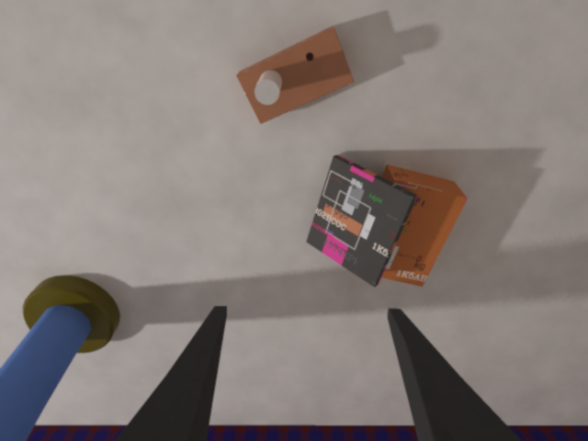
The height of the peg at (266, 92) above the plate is 3.6 cm.
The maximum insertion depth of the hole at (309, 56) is 0.8 cm.
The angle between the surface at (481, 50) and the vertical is 90 deg.
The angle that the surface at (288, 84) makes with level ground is 0 deg.
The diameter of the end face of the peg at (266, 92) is 1.6 cm.
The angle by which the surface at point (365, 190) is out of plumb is 51 deg.
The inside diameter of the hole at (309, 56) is 0.6 cm.
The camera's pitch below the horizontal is 61 deg.
